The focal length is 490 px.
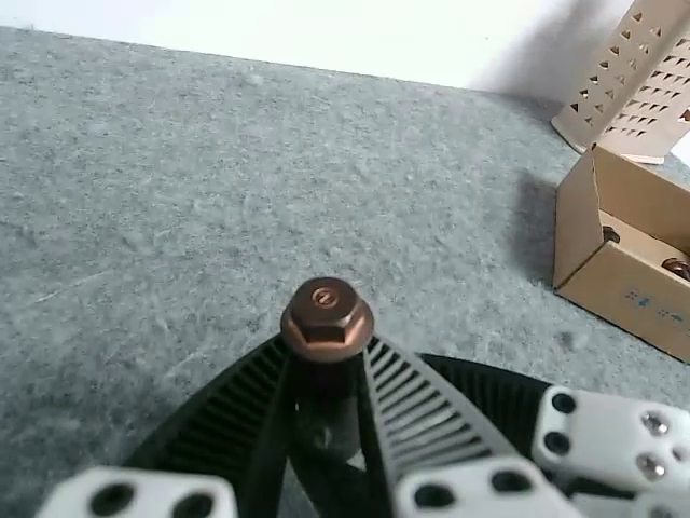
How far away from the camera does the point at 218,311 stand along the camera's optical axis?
23.6 cm

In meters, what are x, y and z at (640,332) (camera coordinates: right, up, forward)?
(0.198, -0.049, 0.325)

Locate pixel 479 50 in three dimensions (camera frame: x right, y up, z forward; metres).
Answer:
(0.140, 0.215, 0.503)

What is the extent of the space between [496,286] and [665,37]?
0.298m

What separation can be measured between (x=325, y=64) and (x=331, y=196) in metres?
0.190

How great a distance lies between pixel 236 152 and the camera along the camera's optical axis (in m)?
0.326

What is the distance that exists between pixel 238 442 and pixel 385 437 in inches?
1.06

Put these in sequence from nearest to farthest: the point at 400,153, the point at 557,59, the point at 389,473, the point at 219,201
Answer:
the point at 389,473 → the point at 219,201 → the point at 400,153 → the point at 557,59

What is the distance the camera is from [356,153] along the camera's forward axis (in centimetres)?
37.3

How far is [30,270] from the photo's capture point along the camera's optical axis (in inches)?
8.64

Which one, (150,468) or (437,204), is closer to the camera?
(150,468)

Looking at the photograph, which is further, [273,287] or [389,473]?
[273,287]

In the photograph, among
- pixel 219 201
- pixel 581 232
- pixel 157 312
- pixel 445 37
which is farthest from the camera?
pixel 445 37

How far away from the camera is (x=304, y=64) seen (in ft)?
1.473

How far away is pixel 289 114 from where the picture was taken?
38.0 centimetres

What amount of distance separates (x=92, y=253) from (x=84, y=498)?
190mm

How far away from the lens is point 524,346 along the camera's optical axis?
0.287m

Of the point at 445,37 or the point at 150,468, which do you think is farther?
the point at 445,37

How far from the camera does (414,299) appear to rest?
0.285 meters

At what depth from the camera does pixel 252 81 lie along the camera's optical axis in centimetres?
39.5

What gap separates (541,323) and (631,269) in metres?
0.066

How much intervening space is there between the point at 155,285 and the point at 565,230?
0.956 ft

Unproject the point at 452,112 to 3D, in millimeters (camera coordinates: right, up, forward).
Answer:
(106, 143, 478)
